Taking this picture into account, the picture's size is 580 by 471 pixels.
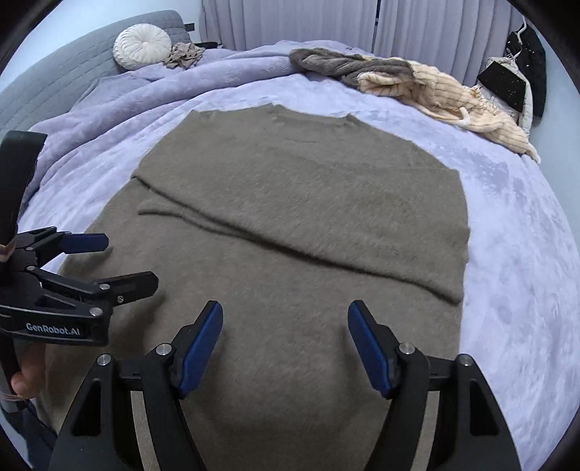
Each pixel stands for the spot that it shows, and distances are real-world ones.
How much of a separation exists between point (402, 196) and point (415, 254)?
7.3 centimetres

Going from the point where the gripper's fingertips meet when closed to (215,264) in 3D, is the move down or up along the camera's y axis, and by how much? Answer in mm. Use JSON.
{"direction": "up", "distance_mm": 23}

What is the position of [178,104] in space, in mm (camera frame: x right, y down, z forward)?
(-254, -347, 413)

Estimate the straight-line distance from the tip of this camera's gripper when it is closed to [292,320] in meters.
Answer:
0.024

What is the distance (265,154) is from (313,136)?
84mm

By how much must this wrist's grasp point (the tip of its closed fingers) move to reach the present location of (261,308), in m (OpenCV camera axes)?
(-0.017, 0.006, 0.025)

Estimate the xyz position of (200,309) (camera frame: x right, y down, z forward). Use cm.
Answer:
(-6.2, 4.6, 15.4)

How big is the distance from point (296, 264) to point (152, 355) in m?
0.127

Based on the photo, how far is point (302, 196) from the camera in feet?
0.670

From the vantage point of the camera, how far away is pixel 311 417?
0.109m

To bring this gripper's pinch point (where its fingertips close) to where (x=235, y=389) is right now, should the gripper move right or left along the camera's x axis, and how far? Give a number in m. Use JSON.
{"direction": "left", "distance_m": 0.032}

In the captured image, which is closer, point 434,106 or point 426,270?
point 426,270

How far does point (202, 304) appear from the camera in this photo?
157 mm

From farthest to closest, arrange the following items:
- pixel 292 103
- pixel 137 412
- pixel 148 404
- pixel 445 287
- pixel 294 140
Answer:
pixel 292 103, pixel 294 140, pixel 445 287, pixel 137 412, pixel 148 404

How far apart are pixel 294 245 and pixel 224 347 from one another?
0.092 metres

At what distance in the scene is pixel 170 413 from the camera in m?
0.044

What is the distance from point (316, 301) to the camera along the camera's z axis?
0.156 meters

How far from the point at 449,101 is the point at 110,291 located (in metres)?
0.681

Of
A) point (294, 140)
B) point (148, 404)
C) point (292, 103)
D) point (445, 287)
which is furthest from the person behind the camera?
point (292, 103)

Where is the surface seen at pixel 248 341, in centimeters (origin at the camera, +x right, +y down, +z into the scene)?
(-2.4, 6.3, 14.0)

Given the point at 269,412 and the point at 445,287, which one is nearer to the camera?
the point at 269,412

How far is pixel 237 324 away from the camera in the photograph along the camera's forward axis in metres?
0.148

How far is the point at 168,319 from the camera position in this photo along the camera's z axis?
0.149 m

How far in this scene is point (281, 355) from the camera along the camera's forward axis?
0.440 ft

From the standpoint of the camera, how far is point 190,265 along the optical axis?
178mm

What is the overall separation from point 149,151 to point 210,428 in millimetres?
346

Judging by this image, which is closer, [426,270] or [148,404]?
[148,404]
